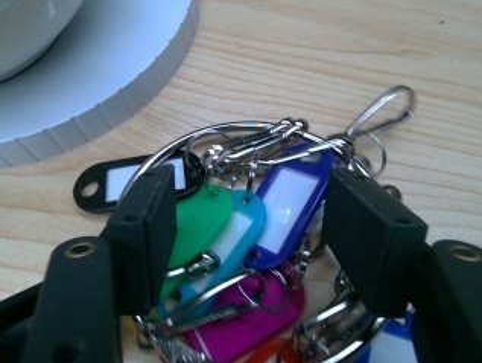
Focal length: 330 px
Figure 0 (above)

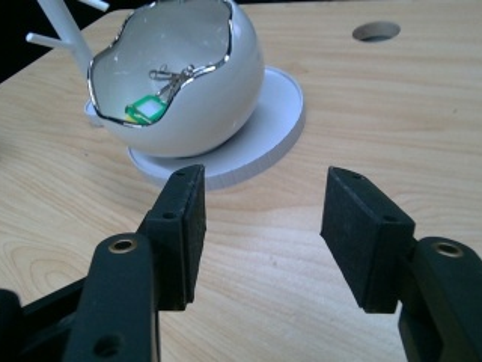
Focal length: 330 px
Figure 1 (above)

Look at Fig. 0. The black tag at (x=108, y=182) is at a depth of twelve centimetres.
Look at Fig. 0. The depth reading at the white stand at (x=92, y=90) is twelve centimetres.
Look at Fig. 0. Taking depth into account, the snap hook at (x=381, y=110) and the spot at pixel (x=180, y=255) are ten centimetres apart.
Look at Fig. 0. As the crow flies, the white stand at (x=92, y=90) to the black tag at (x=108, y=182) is four centimetres.
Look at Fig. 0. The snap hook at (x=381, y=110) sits fourteen centimetres from the camera.
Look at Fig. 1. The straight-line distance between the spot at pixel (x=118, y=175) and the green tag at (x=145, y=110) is seven centimetres.
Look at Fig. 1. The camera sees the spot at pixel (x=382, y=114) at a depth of twenty-seven centimetres.
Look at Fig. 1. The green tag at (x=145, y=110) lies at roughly twenty-seven centimetres from the camera.
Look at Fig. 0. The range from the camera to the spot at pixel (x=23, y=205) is twelve centimetres.
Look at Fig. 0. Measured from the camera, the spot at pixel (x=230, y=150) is thirteen centimetres away.
